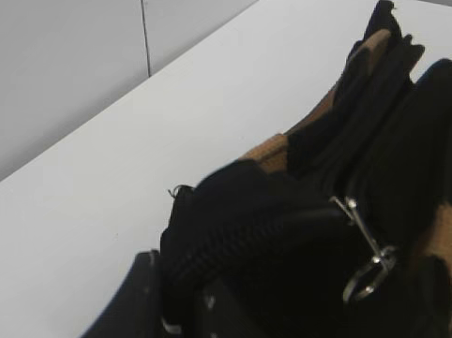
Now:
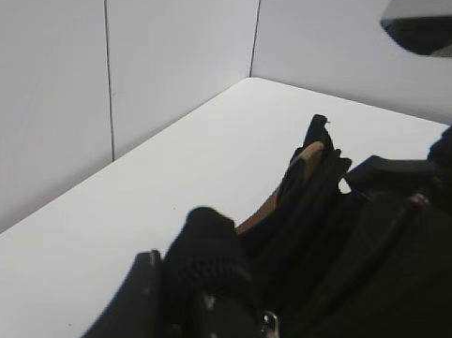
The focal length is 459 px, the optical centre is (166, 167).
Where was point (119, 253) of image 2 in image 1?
[161, 167]
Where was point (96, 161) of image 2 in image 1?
[132, 77]
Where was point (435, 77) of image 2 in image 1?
out of view
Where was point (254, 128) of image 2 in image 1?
[299, 34]
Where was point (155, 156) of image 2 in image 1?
[193, 70]
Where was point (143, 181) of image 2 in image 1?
[181, 95]
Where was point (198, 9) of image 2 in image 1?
out of view
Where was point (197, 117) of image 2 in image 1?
[236, 26]
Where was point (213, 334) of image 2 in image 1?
on the gripper
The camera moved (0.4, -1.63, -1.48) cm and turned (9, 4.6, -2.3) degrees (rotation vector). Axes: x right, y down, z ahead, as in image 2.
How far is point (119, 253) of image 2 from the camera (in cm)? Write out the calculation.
Match in image 1: (161, 167)
Lens distortion: small
Corrected for the turn = (161, 167) rotated by (-9, -4.6, 2.3) degrees = (122, 239)
Parallax in y = 239 − 253 = -14 px
Pixels from centre = 239 − 167 = 72 px
Depth = (focal length × move down − pixels from centre × move ahead) / parallax = (459 × (-1.63) − 72 × (-1.48)) / (-14) = (-748.17 − (-106.56)) / (-14) = -641.61 / (-14) = 45.8 cm
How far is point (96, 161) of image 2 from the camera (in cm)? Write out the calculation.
Match in image 1: (132, 77)
Lens distortion: small
Corrected for the turn = (132, 77) rotated by (-9, -4.6, 2.3) degrees = (98, 148)
Parallax in y = 148 − 161 = -13 px
Pixels from centre = 148 − 167 = -19 px
Depth = (focal length × move down − pixels from centre × move ahead) / parallax = (459 × (-1.63) − (-19) × (-1.48)) / (-13) = (-748.17 − 28.12) / (-13) = -776.29 / (-13) = 59.7 cm
